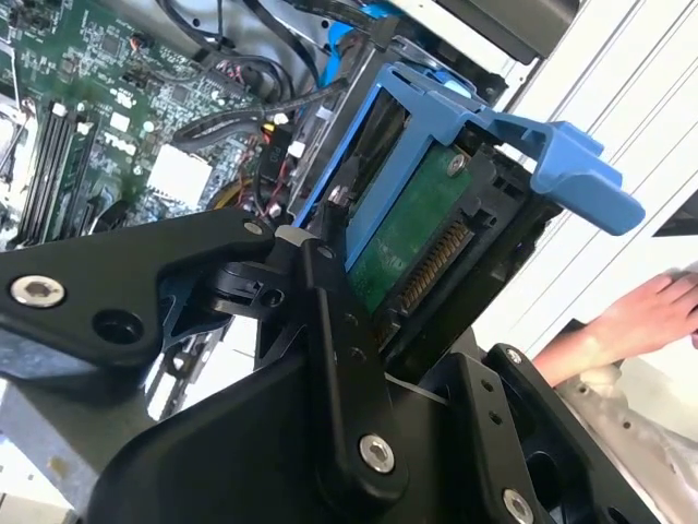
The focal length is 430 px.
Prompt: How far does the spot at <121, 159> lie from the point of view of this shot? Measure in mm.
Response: 376 millimetres

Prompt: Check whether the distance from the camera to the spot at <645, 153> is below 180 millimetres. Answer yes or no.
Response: no

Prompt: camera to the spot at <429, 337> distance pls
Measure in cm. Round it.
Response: 11 centimetres

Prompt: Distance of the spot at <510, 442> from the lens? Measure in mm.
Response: 84 millimetres

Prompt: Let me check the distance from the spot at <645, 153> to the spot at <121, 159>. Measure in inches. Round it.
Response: 19 inches

